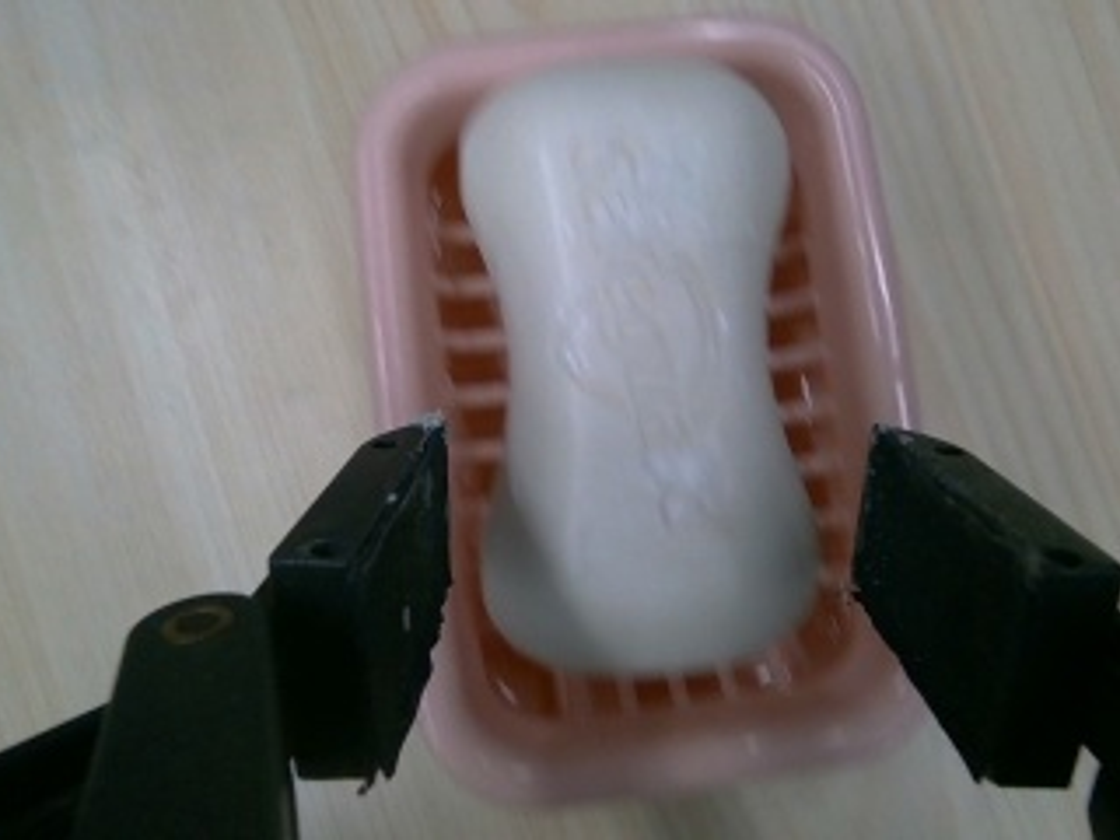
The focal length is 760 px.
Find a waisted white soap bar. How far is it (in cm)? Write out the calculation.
Pixel: (649, 547)
Endpoints: (623, 65), (654, 669)
Size in pixels = sqrt((654 - 623)^2 + (669 - 65)^2) = 605 px
Real size: about 8.9 cm
Depth = focal length * real size / size in pixels = 760 * 8.9 / 605 = 11.2 cm
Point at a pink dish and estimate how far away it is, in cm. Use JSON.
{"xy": [547, 736], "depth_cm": 12.2}
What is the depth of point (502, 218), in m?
0.11
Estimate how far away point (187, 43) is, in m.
0.15
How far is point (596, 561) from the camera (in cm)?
10.8
